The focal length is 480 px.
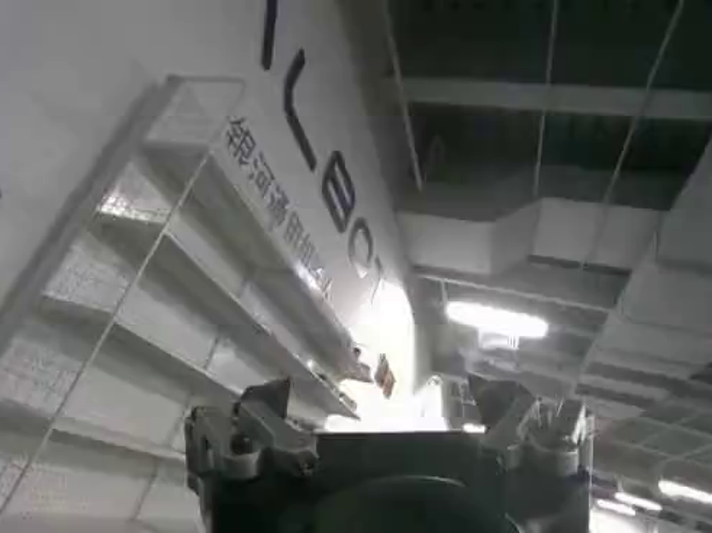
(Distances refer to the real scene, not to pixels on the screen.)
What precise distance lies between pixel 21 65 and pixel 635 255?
5536 mm

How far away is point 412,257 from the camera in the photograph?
6.12m

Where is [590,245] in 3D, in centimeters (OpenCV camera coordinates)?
(262.1, -23.4, 530.7)

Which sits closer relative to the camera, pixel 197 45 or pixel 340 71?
pixel 197 45

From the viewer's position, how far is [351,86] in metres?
3.63

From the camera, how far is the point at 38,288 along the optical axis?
1.54 metres

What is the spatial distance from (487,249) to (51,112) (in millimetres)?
4591

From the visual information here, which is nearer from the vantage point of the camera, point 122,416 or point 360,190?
point 122,416

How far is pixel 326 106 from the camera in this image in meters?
3.31

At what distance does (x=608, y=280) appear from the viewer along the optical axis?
5.89 meters

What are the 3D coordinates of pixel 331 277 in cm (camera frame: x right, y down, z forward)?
(-20.0, 9.0, 392.9)

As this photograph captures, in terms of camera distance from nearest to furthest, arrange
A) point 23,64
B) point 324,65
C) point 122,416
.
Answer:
point 23,64 → point 122,416 → point 324,65

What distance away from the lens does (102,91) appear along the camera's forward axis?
1.68 m

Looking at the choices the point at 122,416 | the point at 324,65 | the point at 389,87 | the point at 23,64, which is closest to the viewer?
the point at 23,64

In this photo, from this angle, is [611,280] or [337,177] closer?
[337,177]

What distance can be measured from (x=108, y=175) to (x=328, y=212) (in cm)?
203.8

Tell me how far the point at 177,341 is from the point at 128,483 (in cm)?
64.5

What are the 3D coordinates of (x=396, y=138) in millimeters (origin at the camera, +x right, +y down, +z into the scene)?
(412, -1296, 4888)

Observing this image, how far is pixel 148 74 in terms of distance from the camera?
1.86 meters

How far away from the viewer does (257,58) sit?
2483mm

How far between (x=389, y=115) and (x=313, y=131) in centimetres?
152.3

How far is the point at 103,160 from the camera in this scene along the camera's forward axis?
1.74 metres

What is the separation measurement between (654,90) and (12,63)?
3.75 m
